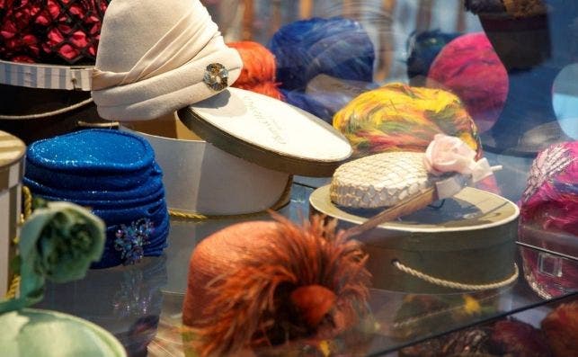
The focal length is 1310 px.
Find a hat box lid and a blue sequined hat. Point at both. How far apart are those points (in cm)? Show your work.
Hat box lid: pixel (437, 243), depth ≈ 179.8 cm
Blue sequined hat: pixel (106, 187), depth ≈ 183.9 cm
Gap in the image plane ≈ 46.5 cm
Depth gap = 183.9 − 179.8 = 4.1 cm
Distance = √(gap in the image plane² + depth gap²) = √(46.5² + 4.1²) = 46.7 cm
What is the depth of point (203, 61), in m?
2.080
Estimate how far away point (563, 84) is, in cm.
234.8
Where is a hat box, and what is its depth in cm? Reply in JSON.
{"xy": [238, 153], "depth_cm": 205.2}
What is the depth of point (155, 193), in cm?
189.9
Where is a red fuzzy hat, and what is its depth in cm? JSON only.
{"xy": [257, 69], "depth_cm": 247.4}
